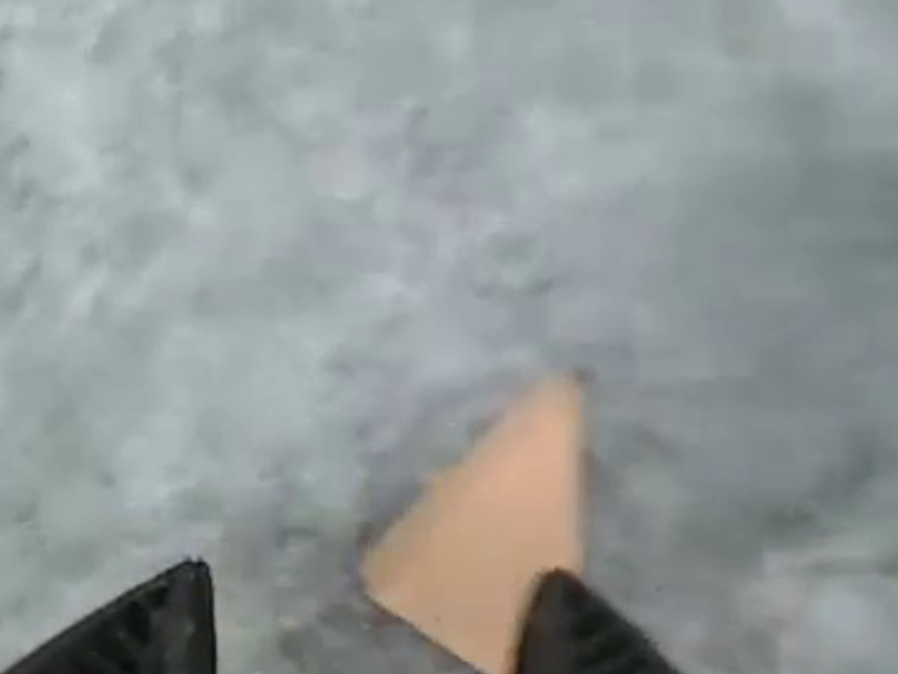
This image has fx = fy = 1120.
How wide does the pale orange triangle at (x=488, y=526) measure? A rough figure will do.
Approx. 2 cm

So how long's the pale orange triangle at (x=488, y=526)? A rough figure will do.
Approx. 3 cm

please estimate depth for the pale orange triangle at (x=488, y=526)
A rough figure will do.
Approx. 14 cm

